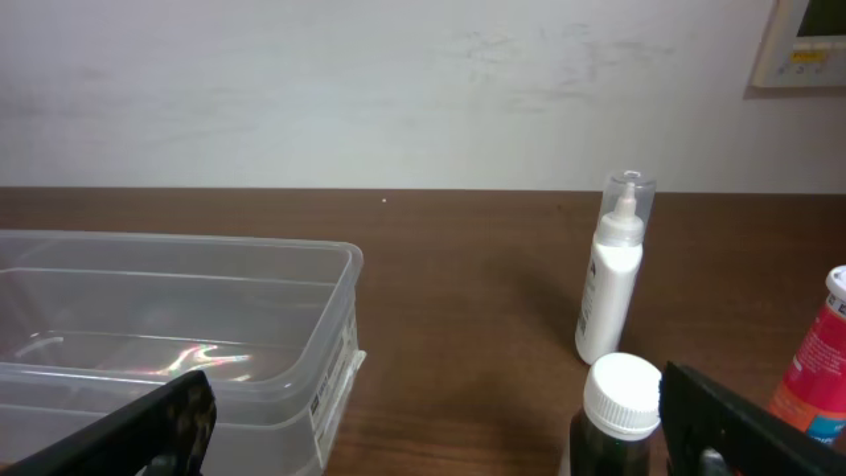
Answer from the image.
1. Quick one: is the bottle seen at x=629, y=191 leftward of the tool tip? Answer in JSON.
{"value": false}
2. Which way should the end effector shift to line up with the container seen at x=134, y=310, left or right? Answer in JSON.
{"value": "left"}
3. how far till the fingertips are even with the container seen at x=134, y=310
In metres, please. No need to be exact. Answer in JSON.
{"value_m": 0.22}
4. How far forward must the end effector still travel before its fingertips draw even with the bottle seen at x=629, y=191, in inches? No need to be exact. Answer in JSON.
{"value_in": 8}
